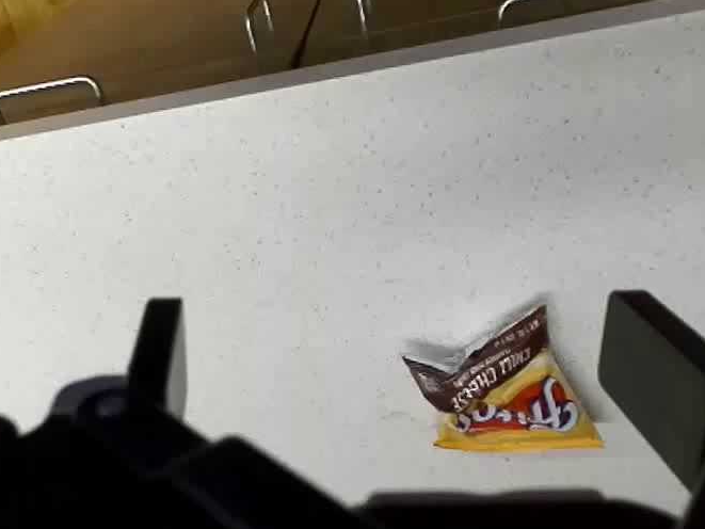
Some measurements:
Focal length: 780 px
**Question:** What is the depth value of the point at (x=695, y=86) in cm? Round it.
**Answer:** 50 cm

**Question:** Looking at this photo, would you say the point at (x=351, y=474) is nearer to the camera than the point at (x=354, y=187)?
**Answer:** no

**Question:** what is distance of the point at (x=494, y=138) to the camera
[cm] Round it.
**Answer:** 52 cm

**Question:** Estimate depth: the point at (x=30, y=275). [cm] Round it.
**Answer:** 60 cm

**Question:** Check whether the distance from the camera to the point at (x=70, y=210) exceeds 80 cm.
**Answer:** no

**Question:** What depth does the camera see the point at (x=253, y=19) at in cm? Round it.
**Answer:** 86 cm

